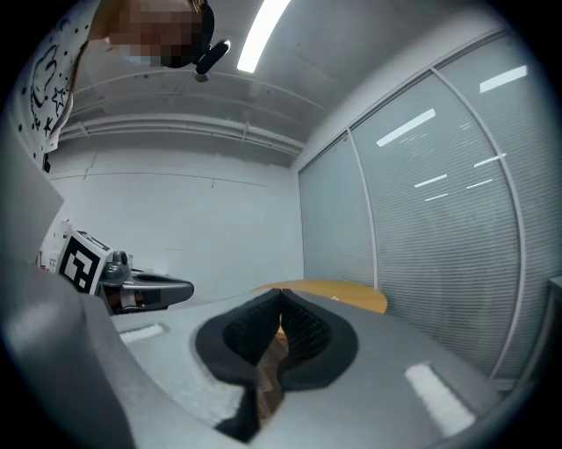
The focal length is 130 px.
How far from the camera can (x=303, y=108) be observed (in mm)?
2065

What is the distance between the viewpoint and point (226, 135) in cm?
175.5

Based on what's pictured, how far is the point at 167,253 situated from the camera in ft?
4.729

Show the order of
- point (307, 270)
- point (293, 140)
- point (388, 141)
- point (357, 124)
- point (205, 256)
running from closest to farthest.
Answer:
point (388, 141), point (357, 124), point (205, 256), point (307, 270), point (293, 140)

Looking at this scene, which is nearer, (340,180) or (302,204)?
(340,180)

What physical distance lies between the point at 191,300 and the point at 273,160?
2747 millimetres

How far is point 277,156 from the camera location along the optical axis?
2564 millimetres

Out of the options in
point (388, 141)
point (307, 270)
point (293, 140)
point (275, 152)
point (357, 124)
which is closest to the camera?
point (388, 141)

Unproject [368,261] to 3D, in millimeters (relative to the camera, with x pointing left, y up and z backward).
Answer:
(-788, -353, -1076)

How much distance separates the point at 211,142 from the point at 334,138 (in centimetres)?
210.3

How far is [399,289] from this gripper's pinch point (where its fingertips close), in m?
1.240

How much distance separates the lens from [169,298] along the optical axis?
12.5 centimetres

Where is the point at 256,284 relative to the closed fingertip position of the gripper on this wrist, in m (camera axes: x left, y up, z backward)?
(0.369, -0.832, -1.696)

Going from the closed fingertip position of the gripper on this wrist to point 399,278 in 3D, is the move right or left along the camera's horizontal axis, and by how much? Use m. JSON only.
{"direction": "right", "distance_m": 0.925}

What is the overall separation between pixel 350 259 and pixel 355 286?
332 mm

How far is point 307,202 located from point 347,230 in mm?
854

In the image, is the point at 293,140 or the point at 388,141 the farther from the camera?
the point at 293,140

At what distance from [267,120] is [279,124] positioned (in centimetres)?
26.7

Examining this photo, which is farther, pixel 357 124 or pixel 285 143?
pixel 285 143

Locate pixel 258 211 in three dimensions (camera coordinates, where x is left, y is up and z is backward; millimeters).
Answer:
(387, 189, -2091)

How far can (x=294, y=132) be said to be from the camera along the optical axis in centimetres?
250.0

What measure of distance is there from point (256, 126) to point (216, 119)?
623mm

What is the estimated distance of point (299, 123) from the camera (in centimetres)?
221.7

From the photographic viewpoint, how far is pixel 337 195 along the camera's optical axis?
1489 mm

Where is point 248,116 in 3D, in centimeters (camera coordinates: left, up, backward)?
(68.5, 212.2, -215.0)

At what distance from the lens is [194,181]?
1.794 m

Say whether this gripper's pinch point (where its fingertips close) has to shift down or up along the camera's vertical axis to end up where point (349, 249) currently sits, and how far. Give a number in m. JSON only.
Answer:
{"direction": "down", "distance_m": 0.218}
